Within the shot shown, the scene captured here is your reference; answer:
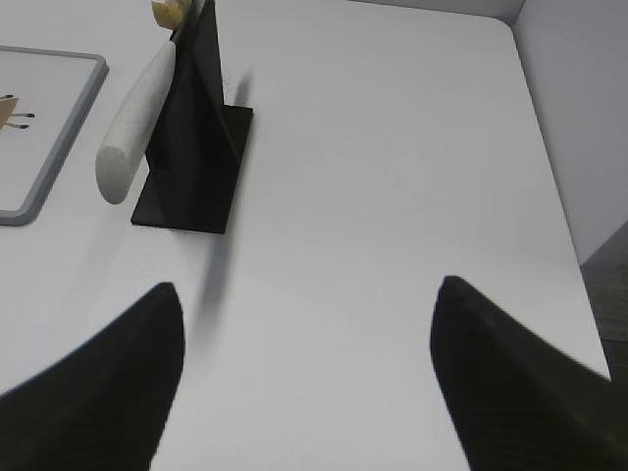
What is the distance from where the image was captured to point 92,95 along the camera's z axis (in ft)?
1.59

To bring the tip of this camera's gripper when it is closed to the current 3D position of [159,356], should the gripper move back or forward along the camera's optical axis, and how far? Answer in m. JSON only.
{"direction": "back", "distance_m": 0.021}

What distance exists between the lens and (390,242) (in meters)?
0.41

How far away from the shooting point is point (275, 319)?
36.0 centimetres

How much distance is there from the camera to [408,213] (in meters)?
0.43

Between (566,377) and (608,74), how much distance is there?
1.387 ft

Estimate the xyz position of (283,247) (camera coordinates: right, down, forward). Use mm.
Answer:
(-27, 25, 397)

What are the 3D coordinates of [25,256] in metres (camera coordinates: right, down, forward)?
(-0.225, 0.030, 0.376)

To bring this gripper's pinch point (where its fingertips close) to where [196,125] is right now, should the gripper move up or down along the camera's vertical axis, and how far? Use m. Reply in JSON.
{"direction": "up", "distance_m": 0.099}

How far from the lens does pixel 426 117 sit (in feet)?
1.66

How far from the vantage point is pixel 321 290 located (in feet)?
1.24

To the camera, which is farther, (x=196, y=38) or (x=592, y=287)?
(x=592, y=287)

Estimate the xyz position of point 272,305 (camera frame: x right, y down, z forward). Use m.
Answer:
(-0.033, 0.067, 0.366)

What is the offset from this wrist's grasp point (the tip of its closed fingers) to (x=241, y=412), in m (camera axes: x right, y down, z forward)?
(-0.048, 0.104, 0.199)

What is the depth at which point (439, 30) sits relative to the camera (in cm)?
59.8

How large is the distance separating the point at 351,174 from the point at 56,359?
0.913 ft

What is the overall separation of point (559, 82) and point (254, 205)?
334 mm

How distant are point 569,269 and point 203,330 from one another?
0.990 ft

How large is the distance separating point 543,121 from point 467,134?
0.09 metres

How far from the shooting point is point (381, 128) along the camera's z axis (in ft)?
1.61

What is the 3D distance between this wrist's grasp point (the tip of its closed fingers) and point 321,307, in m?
0.25

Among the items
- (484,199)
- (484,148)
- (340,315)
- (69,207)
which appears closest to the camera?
(340,315)

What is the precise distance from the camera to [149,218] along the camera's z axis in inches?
15.77

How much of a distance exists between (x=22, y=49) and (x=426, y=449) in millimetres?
539

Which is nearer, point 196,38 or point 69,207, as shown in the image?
point 196,38

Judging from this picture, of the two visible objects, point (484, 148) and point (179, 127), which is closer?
point (179, 127)

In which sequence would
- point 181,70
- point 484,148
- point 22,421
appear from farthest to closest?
point 484,148 → point 181,70 → point 22,421
